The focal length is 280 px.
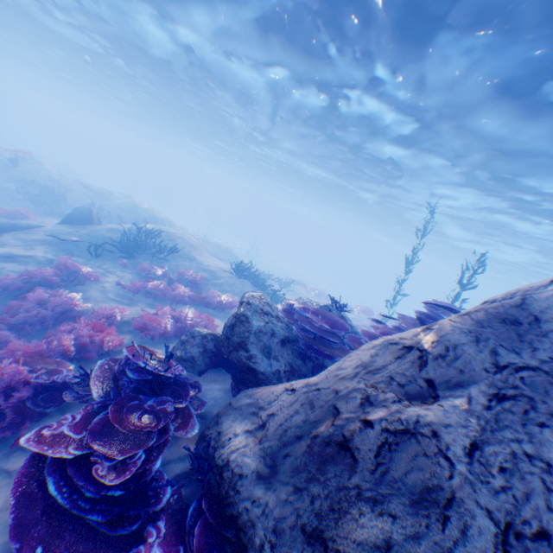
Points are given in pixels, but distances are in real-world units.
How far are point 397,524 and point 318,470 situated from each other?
0.89 meters

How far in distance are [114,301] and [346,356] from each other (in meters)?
8.15

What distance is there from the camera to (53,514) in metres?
2.81

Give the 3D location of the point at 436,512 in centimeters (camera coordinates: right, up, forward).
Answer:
(129, -190, 222)

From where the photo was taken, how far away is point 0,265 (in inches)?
362

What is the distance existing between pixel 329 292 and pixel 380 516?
4358cm

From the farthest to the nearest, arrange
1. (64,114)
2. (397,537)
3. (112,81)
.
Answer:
(64,114) > (112,81) > (397,537)

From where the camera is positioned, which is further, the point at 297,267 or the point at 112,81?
the point at 297,267

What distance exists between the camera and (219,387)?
524 cm

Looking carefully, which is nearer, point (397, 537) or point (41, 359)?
point (397, 537)

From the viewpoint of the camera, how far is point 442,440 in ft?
8.20

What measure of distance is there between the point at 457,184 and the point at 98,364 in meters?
20.9

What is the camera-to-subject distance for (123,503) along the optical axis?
2848 mm

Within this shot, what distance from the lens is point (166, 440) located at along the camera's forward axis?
3.45 meters

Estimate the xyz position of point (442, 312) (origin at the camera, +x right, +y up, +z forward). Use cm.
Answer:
(359, -77, 596)

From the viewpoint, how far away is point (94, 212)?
1391 centimetres

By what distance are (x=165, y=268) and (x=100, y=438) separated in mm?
9592

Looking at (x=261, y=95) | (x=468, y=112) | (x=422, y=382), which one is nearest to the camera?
(x=422, y=382)

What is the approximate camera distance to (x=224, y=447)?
3.50 m

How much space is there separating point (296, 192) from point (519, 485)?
45230mm

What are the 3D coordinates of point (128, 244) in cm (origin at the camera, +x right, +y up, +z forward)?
(-677, 148, 1264)

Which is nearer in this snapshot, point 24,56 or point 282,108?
point 282,108

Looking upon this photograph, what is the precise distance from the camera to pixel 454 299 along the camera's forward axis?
1239 centimetres
